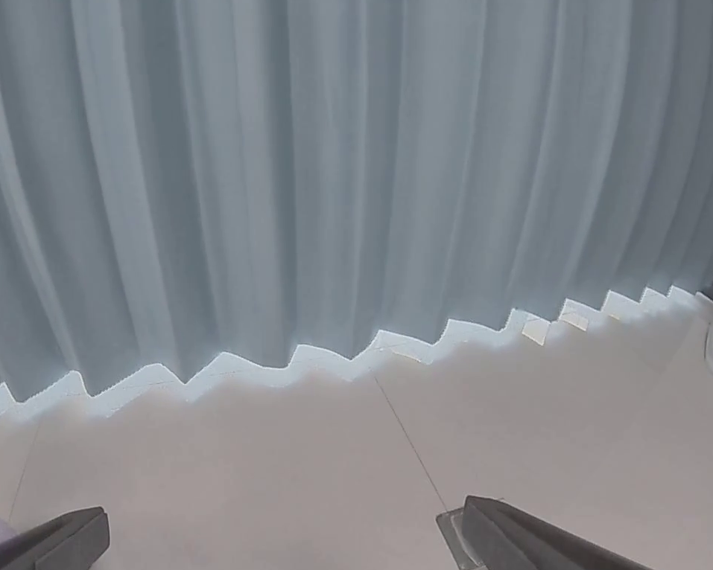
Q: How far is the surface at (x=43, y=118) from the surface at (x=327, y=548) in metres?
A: 0.814
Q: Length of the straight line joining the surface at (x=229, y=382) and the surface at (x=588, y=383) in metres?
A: 0.798
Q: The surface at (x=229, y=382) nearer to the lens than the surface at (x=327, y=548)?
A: No
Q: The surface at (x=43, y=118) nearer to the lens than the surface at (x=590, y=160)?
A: Yes
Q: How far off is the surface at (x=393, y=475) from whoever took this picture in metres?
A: 0.607
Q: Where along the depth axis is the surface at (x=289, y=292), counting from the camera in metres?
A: 0.779
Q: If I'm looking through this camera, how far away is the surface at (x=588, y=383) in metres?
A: 0.804
